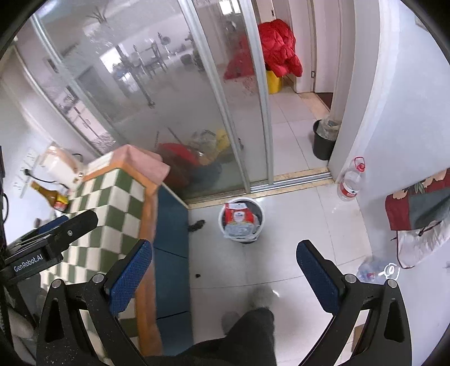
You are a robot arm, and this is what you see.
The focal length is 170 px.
<question>Is the white round trash bin near (260,212) under 150 mm wide?
A: Yes B: No</question>
<answer>B</answer>
<question>If the white round trash bin near (260,212) had to go to where the black bin near (323,141) is, what would the move be in the camera's left/right, up/down and forward/back directions?
A: 509 mm to the left; 467 mm down; 131 mm forward B: 509 mm to the left; 467 mm up; 131 mm forward C: 509 mm to the right; 467 mm down; 131 mm forward D: 509 mm to the right; 467 mm up; 131 mm forward</question>
<answer>D</answer>
